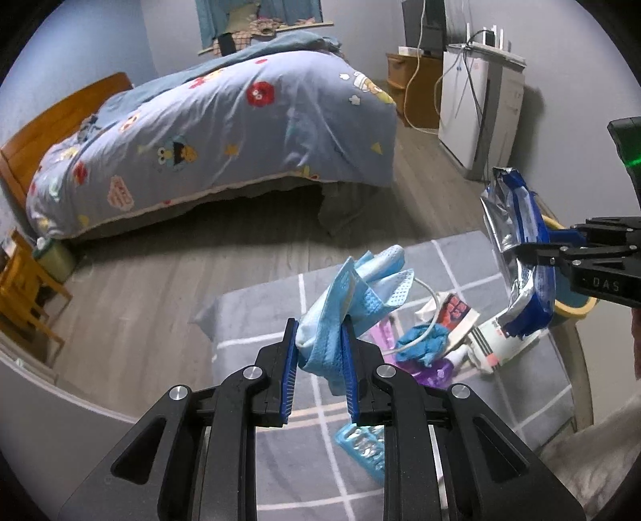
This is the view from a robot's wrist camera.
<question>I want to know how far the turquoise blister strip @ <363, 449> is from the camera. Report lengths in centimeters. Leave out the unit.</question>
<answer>23.0</answer>
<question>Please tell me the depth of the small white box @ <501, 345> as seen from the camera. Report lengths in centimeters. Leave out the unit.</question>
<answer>26.7</answer>
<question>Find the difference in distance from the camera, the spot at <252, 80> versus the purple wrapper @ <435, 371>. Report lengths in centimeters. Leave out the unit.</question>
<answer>23.9</answer>
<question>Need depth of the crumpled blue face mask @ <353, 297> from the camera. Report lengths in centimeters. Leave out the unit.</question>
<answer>12.0</answer>
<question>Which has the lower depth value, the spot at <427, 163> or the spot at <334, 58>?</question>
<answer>spot at <334, 58></answer>
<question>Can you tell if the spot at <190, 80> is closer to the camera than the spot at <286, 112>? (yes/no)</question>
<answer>no</answer>
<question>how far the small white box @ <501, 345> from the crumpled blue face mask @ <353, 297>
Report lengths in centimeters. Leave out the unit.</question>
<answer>29.7</answer>
